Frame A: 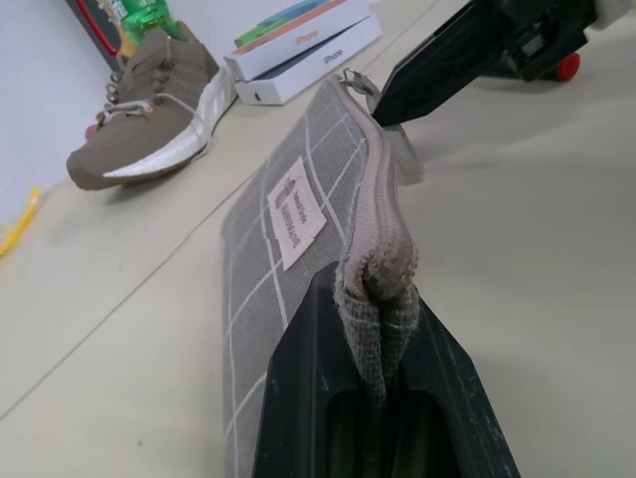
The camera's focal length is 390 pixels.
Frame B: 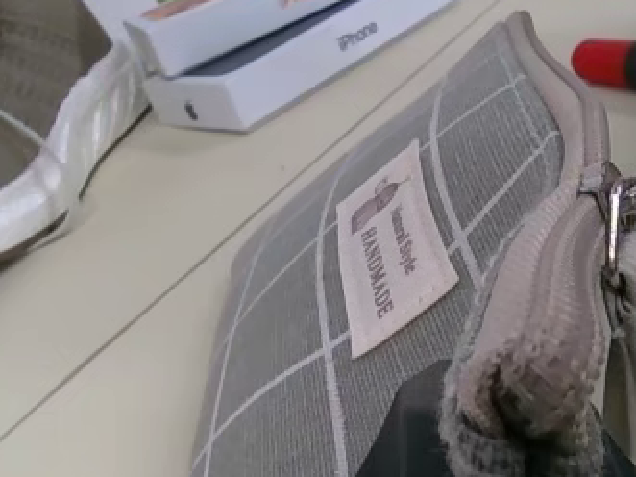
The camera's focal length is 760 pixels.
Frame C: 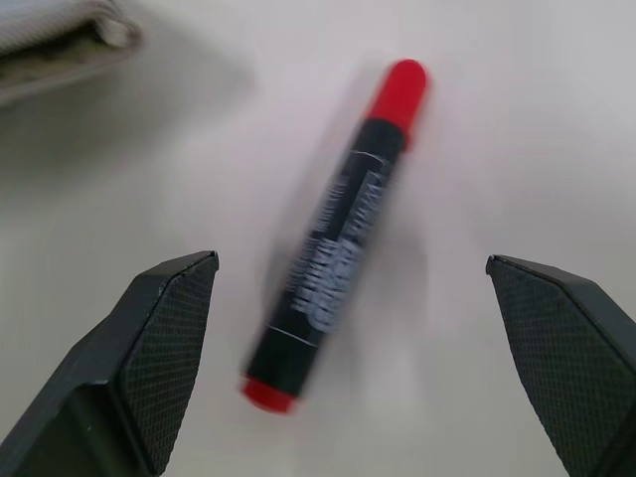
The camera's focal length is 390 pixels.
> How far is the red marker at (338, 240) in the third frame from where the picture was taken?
11.4 centimeters
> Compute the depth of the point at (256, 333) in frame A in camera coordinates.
13.6 centimeters
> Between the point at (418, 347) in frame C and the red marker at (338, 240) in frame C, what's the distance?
3.9 centimeters
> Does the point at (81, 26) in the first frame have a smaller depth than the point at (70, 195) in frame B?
no
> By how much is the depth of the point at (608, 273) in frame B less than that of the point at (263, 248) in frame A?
6.9 centimeters
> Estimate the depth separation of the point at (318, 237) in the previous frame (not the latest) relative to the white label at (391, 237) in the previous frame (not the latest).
3.0 centimeters
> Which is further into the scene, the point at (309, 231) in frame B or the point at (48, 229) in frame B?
the point at (48, 229) in frame B
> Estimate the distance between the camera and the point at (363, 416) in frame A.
6.1 centimeters
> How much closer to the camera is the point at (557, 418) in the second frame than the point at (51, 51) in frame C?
4.2 centimeters
